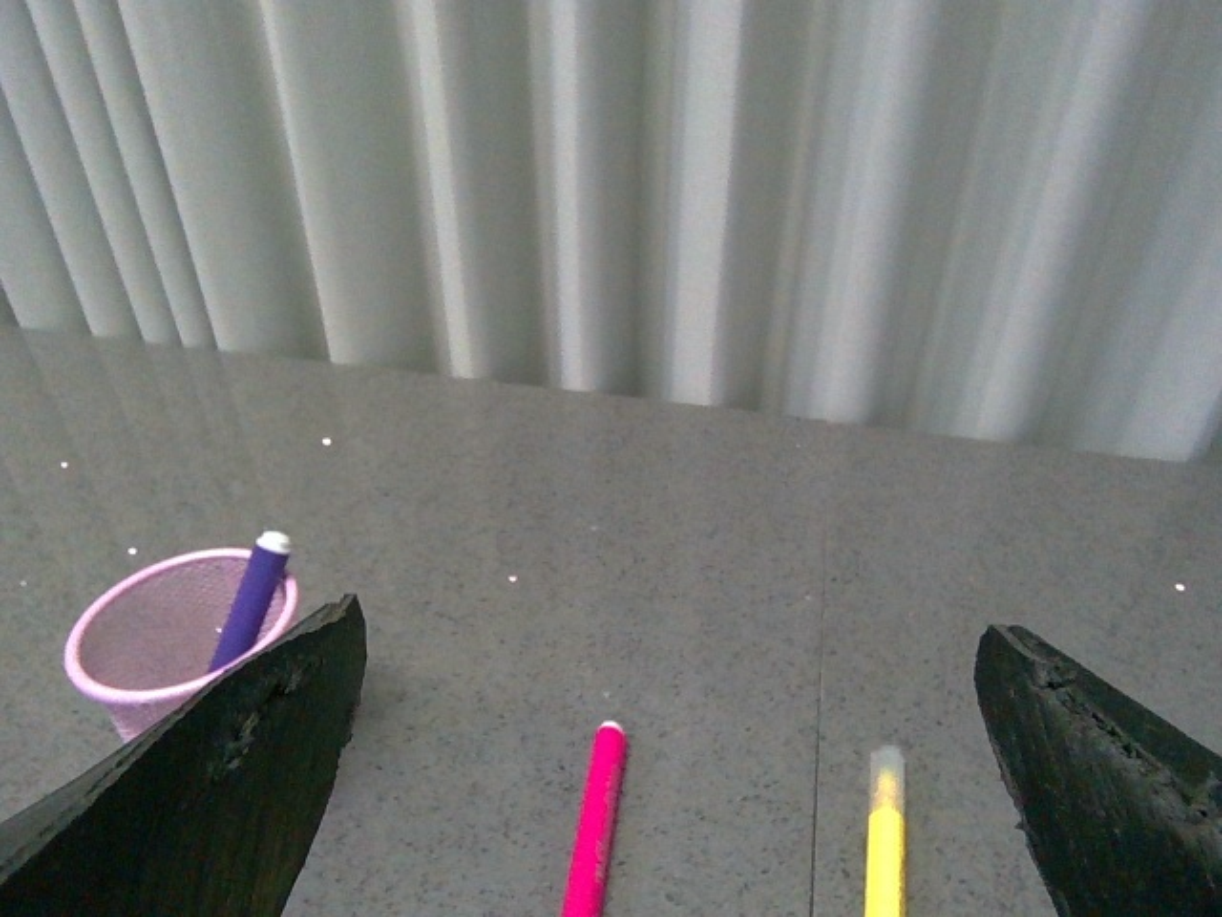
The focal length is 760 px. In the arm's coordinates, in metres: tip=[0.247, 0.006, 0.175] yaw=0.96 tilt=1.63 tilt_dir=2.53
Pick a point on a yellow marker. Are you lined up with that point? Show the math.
Yellow marker: pixel (884, 849)
Where the gripper would land if lowered vertically: below the image
Error right in the image ≈ 0.100 m
Error up in the image ≈ 0.133 m
Image right, in the arm's axes = (cos(yaw), sin(yaw)) = (cos(0.96), sin(0.96)) = (0.574, 0.819)
Image up, in the arm's axes = (-sin(yaw), cos(yaw)) = (-0.819, 0.574)
Move = error right · image right + error up · image up = 0.100 · (0.574, 0.819) + 0.133 · (-0.819, 0.574) = (-0.052, 0.158) m
Goal = tip + move = (0.247, 0.006) + (-0.052, 0.158) = (0.195, 0.164) m
Distance to move = √((-0.052)² + 0.158²) = 0.166 m
Lined up (within 0.02 m)? 0.166 ≥ 0.02, so no
